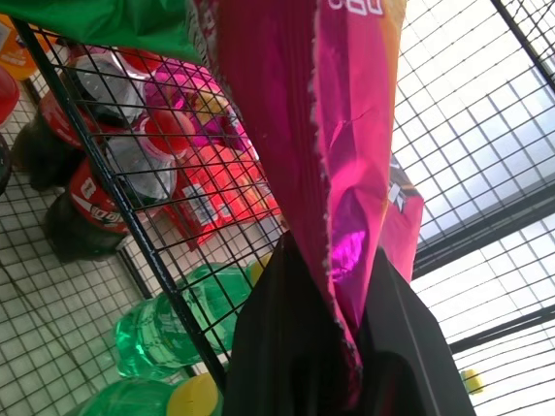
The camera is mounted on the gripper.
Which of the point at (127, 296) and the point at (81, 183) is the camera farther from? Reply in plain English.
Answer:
The point at (127, 296).
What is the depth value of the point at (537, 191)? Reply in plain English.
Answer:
About 72.2 centimetres.
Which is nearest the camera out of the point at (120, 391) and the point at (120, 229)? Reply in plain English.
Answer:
The point at (120, 391) is in front.
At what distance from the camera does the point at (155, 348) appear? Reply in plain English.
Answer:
It's roughly 28.3 centimetres from the lens.
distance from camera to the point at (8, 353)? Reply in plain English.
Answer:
I'd say 26.4 centimetres.
